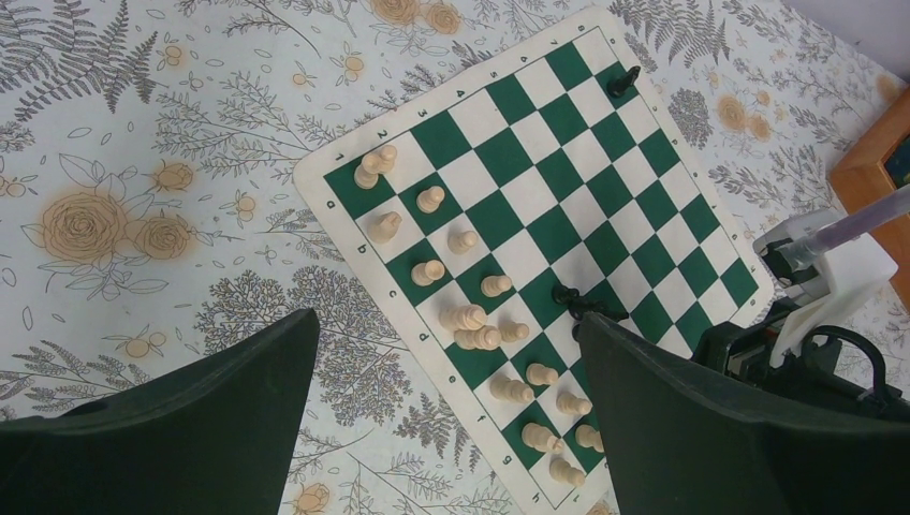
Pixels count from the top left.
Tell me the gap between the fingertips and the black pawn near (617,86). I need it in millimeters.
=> 347 millimeters.
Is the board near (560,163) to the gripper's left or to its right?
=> Right.
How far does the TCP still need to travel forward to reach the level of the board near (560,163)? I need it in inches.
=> 9 inches.
